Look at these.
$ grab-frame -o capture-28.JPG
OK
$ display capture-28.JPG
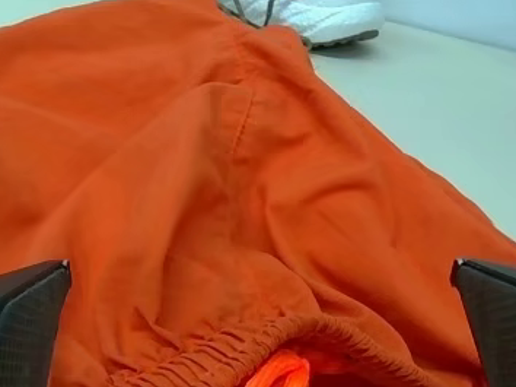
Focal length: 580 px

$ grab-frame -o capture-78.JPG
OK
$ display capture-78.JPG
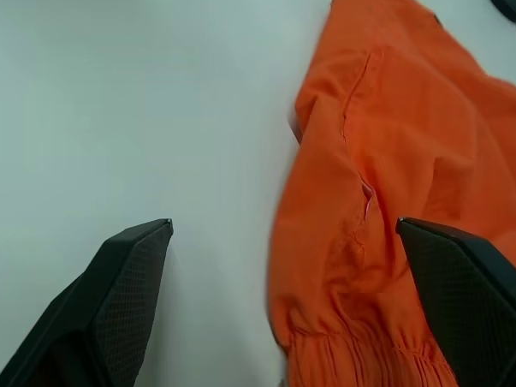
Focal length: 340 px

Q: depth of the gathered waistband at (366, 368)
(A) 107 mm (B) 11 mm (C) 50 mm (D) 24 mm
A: (A)
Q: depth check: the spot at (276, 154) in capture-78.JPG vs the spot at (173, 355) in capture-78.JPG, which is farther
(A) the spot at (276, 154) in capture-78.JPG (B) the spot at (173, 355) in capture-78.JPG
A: (A)
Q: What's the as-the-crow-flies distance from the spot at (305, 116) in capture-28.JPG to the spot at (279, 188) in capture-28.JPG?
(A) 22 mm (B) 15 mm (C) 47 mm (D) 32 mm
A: (C)
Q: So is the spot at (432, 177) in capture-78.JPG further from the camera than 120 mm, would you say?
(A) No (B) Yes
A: (B)
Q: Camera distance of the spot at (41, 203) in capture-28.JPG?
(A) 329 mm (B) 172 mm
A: (B)
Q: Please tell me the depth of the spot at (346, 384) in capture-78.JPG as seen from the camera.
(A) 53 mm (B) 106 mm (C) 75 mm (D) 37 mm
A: (B)
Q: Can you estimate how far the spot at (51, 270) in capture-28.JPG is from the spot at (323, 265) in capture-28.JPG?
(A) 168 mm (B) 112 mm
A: (B)
